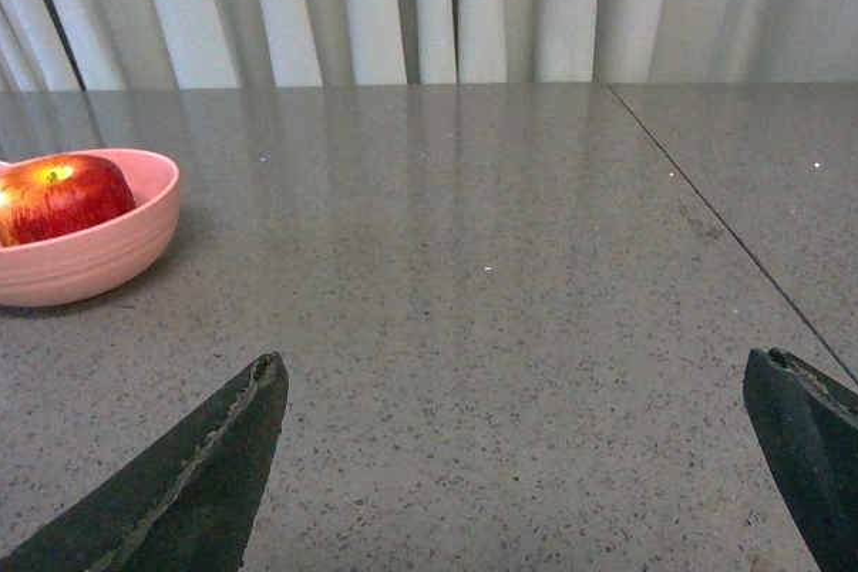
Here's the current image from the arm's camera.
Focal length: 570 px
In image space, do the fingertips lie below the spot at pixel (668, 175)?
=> Yes
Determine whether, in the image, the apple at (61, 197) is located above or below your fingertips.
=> Above
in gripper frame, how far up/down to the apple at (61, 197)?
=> 6.4 cm down
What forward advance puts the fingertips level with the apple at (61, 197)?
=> 19.8 cm
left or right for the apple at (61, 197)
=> Left
